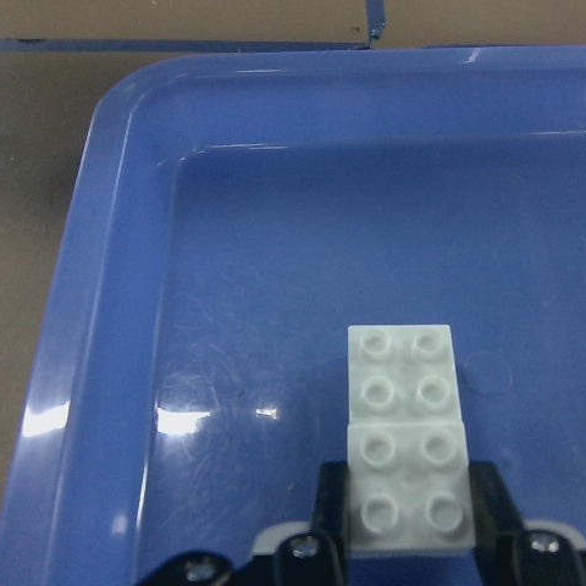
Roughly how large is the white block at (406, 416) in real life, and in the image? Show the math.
Real size ≈ 6.5 cm
Endpoints: (403, 326), (413, 553)
Size in pixels = √((413 - 403)² + (553 - 326)²) = 227 px
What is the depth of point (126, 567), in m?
0.154
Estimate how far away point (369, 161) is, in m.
0.245
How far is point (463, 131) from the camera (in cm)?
25.4
